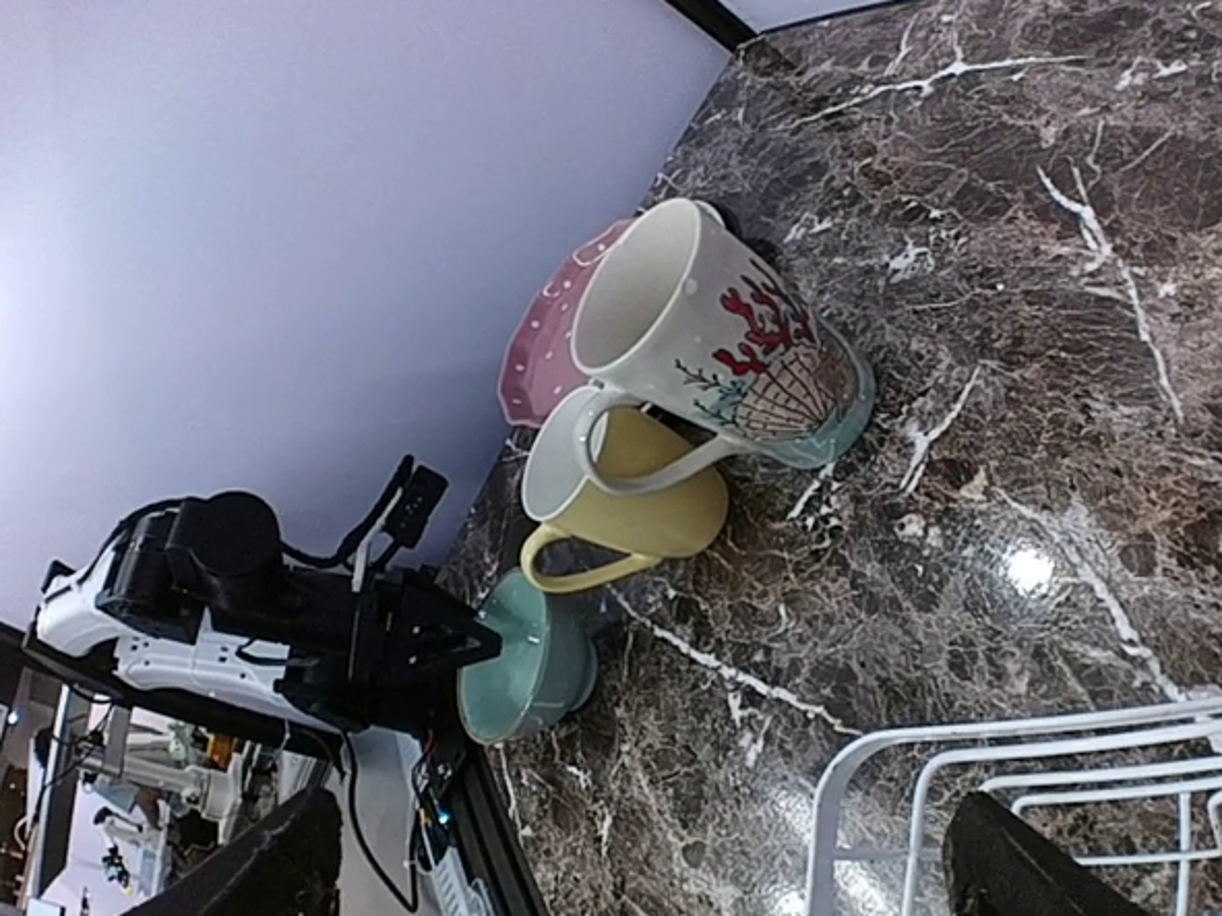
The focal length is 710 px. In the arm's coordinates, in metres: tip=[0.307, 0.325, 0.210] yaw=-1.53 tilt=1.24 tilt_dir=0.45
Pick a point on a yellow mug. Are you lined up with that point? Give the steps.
Yellow mug: pixel (673, 522)
Spot straight below the gripper: (1067, 834)
Error right in the image ≈ -0.162 m
Error up in the image ≈ 0.195 m
Image right, in the arm's axes = (cos(yaw), sin(yaw)) = (cos(-1.53), sin(-1.53)) = (0.041, -0.999)
Image up, in the arm's axes = (-sin(yaw), cos(yaw)) = (0.999, 0.041)
Move = error right × image right + error up × image up = -0.162 × (0.041, -0.999) + 0.195 × (0.999, 0.041) = (0.188, 0.170) m
Goal = tip + move = (0.307, 0.325) + (0.188, 0.170) = (0.495, 0.495) m
Distance to move = √(0.188² + 0.170²) = 0.253 m
Lined up (within 0.02 m)? 0.253 ≥ 0.02, so no
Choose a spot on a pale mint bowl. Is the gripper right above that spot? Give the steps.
Pale mint bowl: pixel (540, 679)
Spot straight below the gripper: (1067, 834)
Error right in the image ≈ -0.261 m
Error up in the image ≈ 0.126 m
Image right, in the arm's axes = (cos(yaw), sin(yaw)) = (cos(-1.53), sin(-1.53)) = (0.041, -0.999)
Image up, in the arm's axes = (-sin(yaw), cos(yaw)) = (0.999, 0.041)
Move = error right × image right + error up × image up = -0.261 × (0.041, -0.999) + 0.126 × (0.999, 0.041) = (0.115, 0.266) m
Goal = tip + move = (0.307, 0.325) + (0.115, 0.266) = (0.422, 0.591) m
Distance to move = √(0.115² + 0.266²) = 0.290 m
Lined up (within 0.02 m)? 0.290 ≥ 0.02, so no
